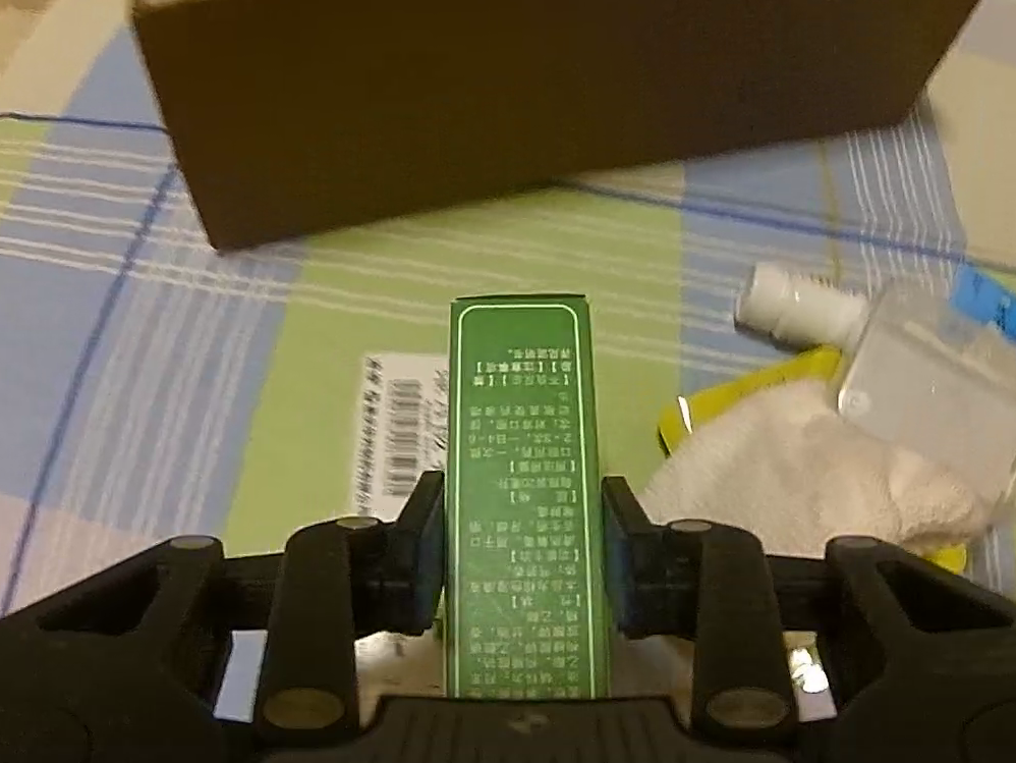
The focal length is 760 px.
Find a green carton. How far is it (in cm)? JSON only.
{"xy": [526, 611], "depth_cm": 12.3}
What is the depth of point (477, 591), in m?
0.12
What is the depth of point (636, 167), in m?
0.30
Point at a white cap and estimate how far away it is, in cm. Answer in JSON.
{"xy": [792, 308], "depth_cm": 25.8}
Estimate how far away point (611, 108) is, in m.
0.26
